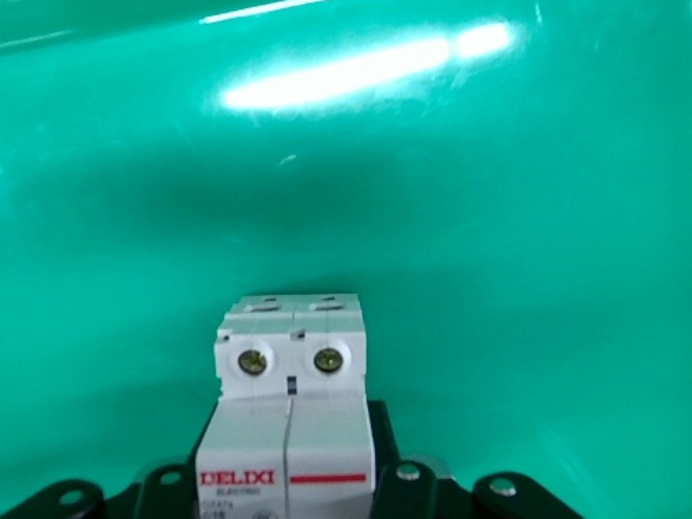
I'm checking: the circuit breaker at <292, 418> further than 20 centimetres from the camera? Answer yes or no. no
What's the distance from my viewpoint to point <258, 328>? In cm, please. approx. 13.2 centimetres
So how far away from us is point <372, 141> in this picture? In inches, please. approx. 6.2 inches
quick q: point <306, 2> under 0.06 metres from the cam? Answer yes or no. no
